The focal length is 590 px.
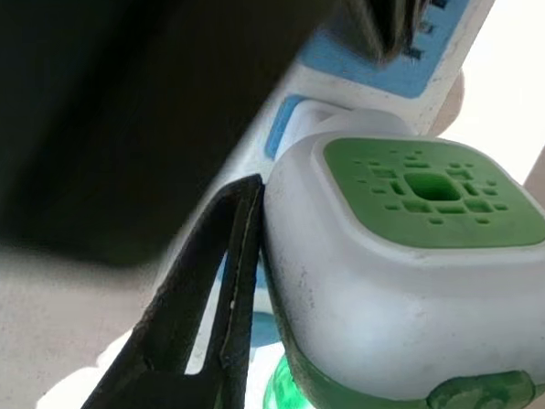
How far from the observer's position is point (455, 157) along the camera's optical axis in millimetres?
117

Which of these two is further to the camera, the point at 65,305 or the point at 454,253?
the point at 65,305

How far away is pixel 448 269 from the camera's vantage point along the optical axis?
0.286 ft

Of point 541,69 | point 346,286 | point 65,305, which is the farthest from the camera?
point 65,305

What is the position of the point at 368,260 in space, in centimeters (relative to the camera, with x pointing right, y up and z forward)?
(1.5, -0.9, 8.8)

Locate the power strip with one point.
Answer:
(443, 32)

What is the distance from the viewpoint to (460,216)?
3.85 inches

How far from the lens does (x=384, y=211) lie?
9.7 centimetres

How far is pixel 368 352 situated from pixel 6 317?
0.17 metres

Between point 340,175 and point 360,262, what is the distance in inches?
0.92

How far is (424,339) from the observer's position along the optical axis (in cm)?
8.4

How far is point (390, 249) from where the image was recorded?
0.09 metres

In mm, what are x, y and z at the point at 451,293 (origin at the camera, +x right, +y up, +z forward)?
(27, -13, 85)

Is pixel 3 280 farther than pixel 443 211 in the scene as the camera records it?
Yes

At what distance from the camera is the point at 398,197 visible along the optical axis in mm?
102

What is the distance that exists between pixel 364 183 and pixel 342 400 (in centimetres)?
3.8

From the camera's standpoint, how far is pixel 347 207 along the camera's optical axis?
0.322 ft
